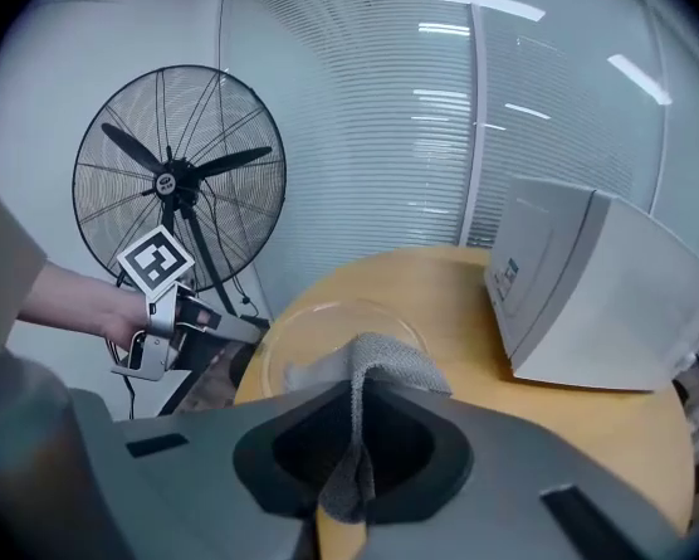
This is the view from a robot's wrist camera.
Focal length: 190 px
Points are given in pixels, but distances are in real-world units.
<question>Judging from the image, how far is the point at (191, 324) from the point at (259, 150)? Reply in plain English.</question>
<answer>The distance from the point at (191, 324) to the point at (259, 150) is 620 millimeters.</answer>
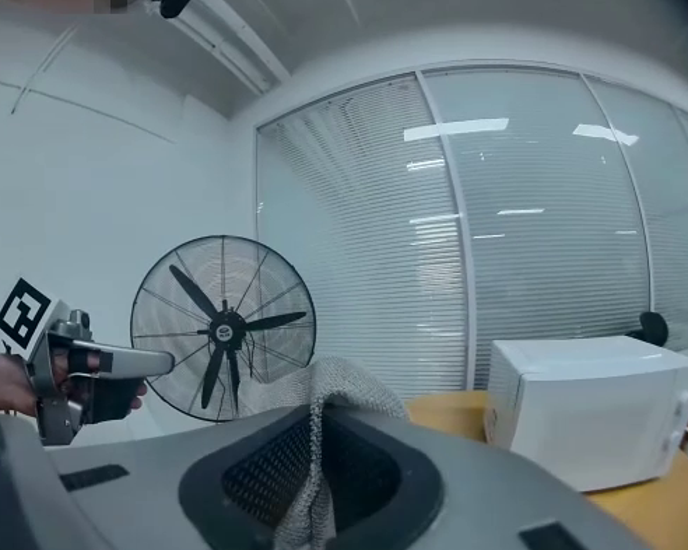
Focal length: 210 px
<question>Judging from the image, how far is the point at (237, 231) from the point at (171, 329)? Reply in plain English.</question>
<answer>The distance from the point at (237, 231) to the point at (171, 329) is 770 millimeters.</answer>
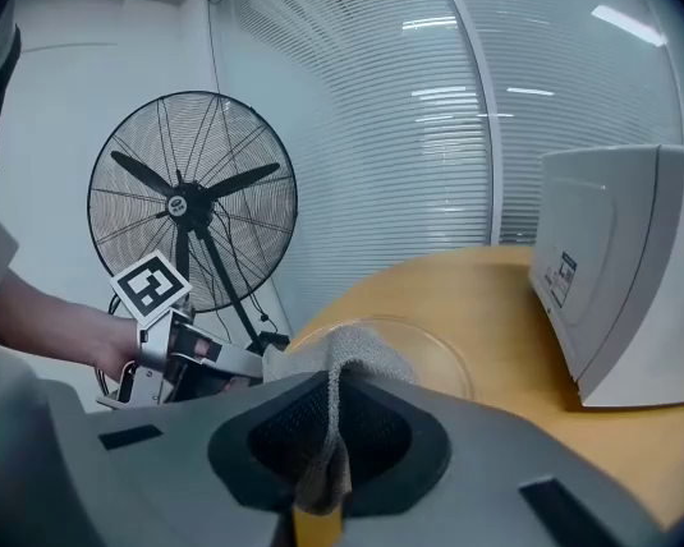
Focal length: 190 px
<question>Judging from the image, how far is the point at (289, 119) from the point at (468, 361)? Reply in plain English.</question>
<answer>The distance from the point at (289, 119) to the point at (468, 361) is 947 millimeters.</answer>
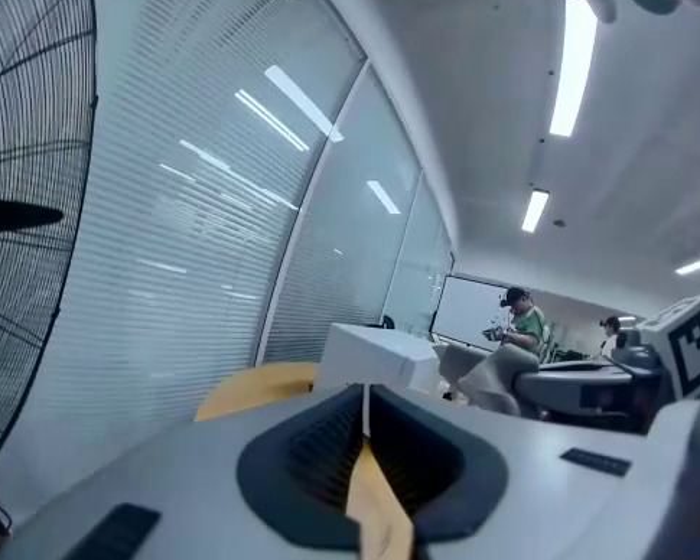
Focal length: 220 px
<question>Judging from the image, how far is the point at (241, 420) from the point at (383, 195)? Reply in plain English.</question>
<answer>The distance from the point at (241, 420) to the point at (383, 195) is 1477 millimeters.</answer>
